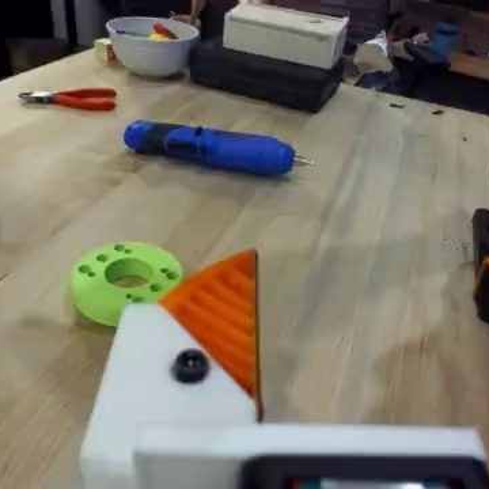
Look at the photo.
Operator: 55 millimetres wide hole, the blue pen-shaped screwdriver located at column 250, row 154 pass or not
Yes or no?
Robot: yes
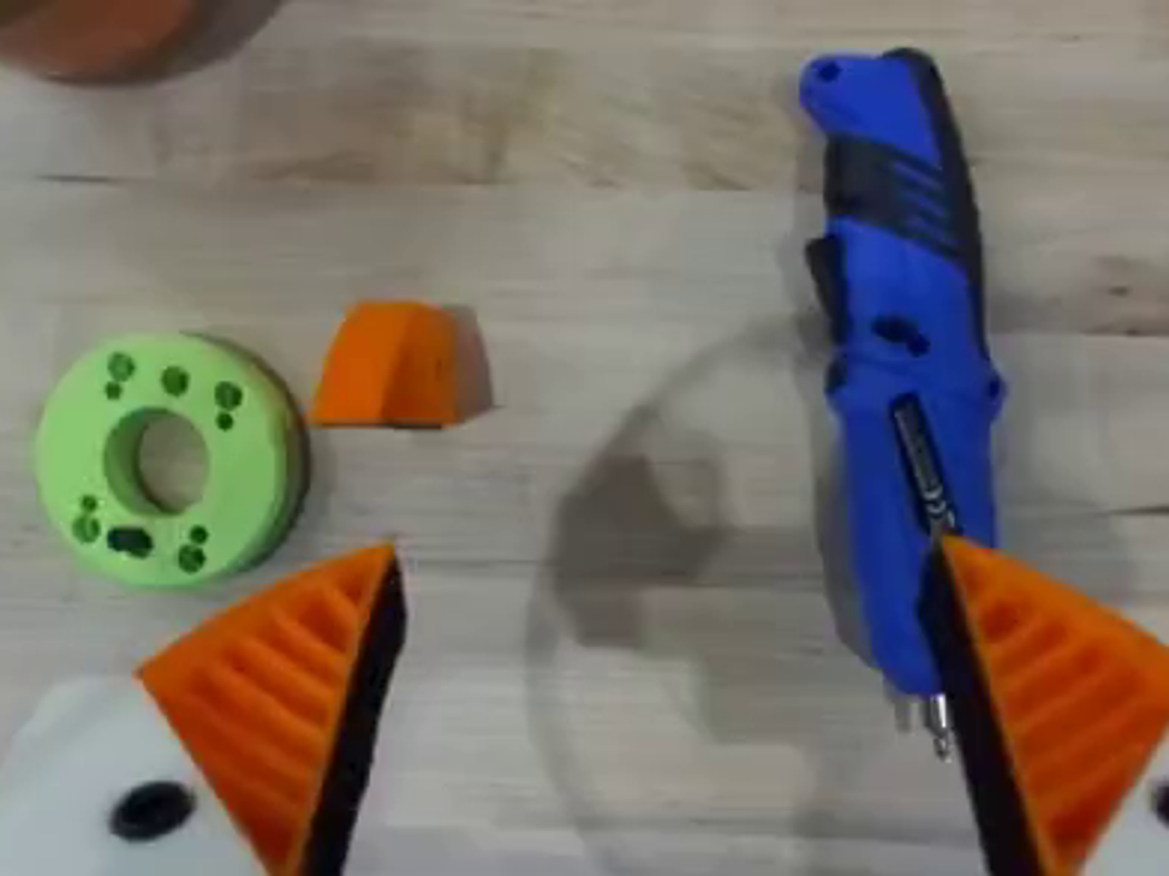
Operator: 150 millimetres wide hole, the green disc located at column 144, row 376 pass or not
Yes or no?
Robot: yes
